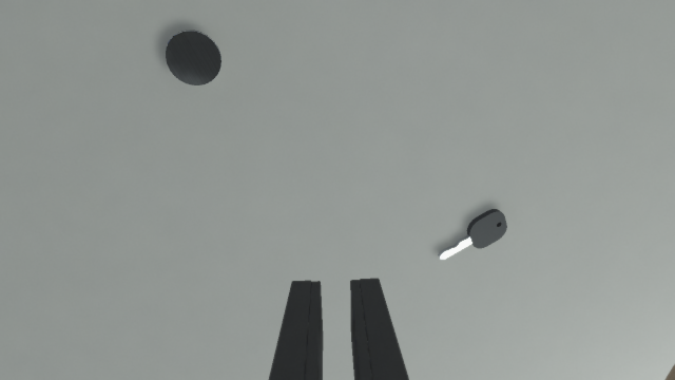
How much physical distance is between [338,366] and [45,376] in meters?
0.188

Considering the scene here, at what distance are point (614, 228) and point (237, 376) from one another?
12.39 inches

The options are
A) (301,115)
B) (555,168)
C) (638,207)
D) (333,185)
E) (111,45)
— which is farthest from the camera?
(638,207)

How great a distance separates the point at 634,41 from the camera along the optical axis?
0.726ft

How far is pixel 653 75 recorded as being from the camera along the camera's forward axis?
238 mm

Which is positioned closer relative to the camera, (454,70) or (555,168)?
(454,70)

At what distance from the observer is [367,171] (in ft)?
0.699

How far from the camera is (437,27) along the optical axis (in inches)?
7.25

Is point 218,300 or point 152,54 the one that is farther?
point 218,300

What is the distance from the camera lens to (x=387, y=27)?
17.7 centimetres

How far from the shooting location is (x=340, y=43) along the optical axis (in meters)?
0.175

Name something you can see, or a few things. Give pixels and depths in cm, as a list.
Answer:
- key (480, 232): 25.8 cm
- coin (193, 57): 15.9 cm

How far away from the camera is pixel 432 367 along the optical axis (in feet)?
1.087

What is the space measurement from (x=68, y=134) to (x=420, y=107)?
16.7 cm

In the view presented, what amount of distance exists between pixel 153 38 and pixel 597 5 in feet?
0.735

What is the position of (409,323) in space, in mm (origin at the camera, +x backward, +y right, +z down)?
(-291, 56, 103)

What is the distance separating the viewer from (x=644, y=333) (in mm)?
418

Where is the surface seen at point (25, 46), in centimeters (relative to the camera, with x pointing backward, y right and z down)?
(-14.3, -11.8, -5.4)
